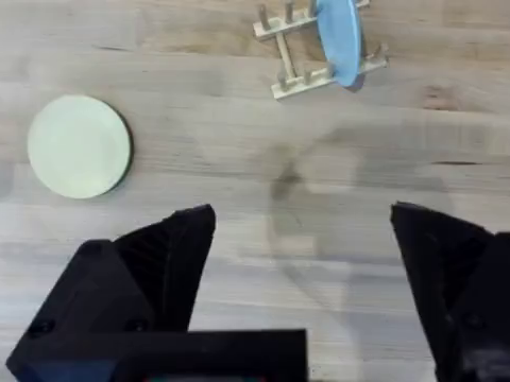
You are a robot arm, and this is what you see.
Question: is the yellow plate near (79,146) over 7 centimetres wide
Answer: yes

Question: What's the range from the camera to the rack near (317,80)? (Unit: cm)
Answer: 41.7

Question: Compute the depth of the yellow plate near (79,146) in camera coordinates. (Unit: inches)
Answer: 17.3

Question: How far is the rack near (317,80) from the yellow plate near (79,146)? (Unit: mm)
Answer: 278

